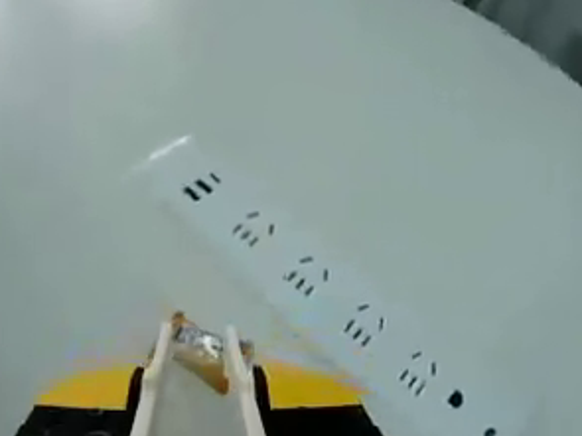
Find the distance between the spot at 141,2 and the camera. In millimetres, please.
Answer: The depth is 391 millimetres.
Where along the depth axis is the spot at 263,182, counting from the camera? In millimetres, please.
Answer: Roughly 271 millimetres.
For this image, is the spot at 324,119 less than 200 millimetres away from the camera? Return a boolean.
Answer: false
Which is farther from the spot the photo was taken from, the spot at 249,75 or the spot at 36,332?
Answer: The spot at 249,75 is farther.
Please determine whether the spot at 0,289 is closer to the camera than the spot at 269,46. Return a boolean.
Answer: true
In three-dimensional space, how far apart are the spot at 269,46 and the spot at 0,289? In millimetres, please.
Answer: Best guess: 314 millimetres.
